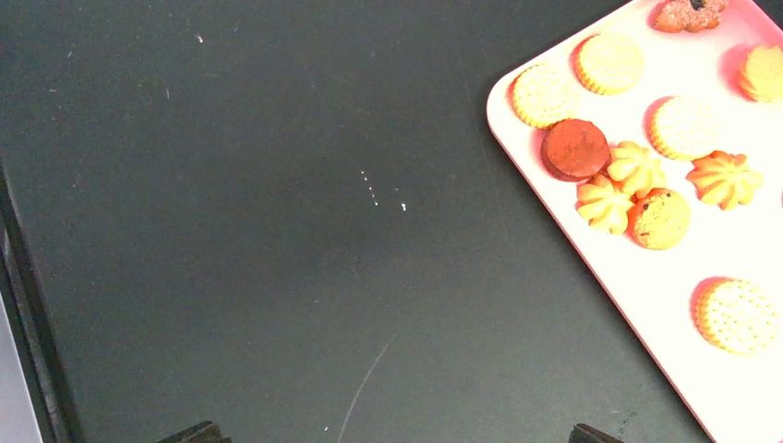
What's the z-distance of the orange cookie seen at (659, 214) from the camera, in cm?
The camera is 26.5 cm from the orange cookie seen at (659, 214).

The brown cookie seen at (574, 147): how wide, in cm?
4.4 cm

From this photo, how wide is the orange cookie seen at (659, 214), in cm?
Looks like 4.3 cm.

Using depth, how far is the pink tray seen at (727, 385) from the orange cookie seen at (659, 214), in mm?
~117 mm

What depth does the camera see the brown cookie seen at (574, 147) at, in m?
It's about 0.276 m away.

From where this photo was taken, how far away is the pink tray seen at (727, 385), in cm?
Around 25.6 cm.

